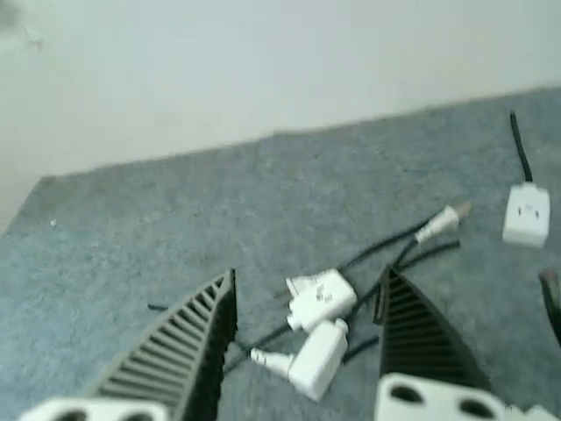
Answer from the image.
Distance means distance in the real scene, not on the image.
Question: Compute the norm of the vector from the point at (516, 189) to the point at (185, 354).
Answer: ~0.344 meters

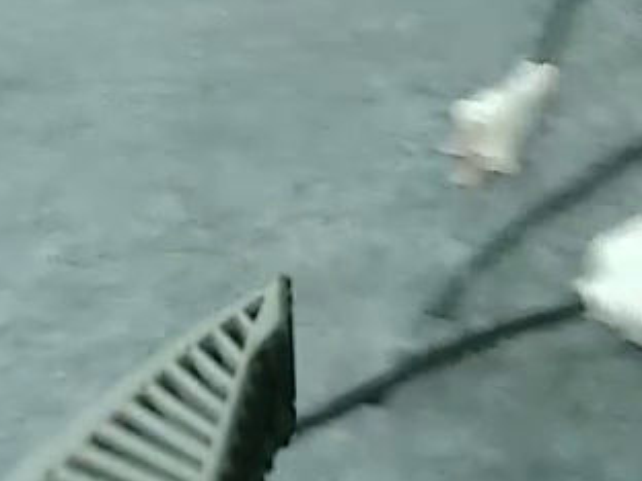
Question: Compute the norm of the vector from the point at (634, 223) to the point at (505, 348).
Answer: ~0.050 meters

